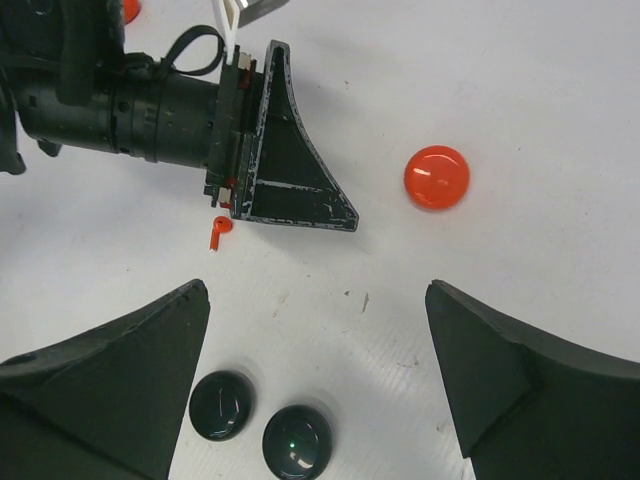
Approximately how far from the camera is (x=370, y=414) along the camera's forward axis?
27.1cm

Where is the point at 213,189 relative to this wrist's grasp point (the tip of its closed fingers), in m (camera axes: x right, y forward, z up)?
(-0.063, 0.082, 0.049)

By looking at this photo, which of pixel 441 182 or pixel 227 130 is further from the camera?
pixel 441 182

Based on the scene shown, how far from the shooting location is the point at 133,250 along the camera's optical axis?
0.38 metres

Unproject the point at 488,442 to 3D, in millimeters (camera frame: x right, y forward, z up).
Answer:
(42, 96, -50)

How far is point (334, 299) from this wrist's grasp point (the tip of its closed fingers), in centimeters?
16.0

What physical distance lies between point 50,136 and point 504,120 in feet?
1.06

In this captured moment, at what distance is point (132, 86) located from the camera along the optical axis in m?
0.21

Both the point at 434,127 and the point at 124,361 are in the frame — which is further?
the point at 434,127

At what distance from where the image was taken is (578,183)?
289 mm

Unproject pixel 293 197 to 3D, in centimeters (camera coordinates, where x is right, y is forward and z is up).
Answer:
(-1.7, 24.3, 2.8)

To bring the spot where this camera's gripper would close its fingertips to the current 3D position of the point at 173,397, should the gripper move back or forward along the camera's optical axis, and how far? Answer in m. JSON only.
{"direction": "back", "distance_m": 0.036}

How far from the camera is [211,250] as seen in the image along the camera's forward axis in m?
0.35

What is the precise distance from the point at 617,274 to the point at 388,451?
196 millimetres

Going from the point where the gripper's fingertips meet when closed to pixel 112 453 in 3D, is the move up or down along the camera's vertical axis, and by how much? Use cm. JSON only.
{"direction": "down", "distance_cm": 2.7}

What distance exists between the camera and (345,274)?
31.1cm

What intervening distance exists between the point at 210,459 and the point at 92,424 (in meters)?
0.25

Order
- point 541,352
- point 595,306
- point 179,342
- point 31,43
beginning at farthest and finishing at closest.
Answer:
point 595,306 > point 31,43 > point 179,342 > point 541,352

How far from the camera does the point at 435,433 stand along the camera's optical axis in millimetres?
257

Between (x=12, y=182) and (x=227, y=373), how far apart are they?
380 millimetres

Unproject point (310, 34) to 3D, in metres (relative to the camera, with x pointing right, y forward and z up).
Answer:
(-0.012, 0.414, 0.223)

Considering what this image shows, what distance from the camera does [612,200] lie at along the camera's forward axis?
0.28 metres

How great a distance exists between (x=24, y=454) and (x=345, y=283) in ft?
0.84

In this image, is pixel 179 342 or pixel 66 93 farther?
pixel 66 93

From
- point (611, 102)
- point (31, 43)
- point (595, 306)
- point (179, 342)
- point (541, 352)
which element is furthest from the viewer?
point (611, 102)

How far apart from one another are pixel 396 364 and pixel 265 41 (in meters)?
0.36

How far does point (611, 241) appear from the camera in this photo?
27.0 cm
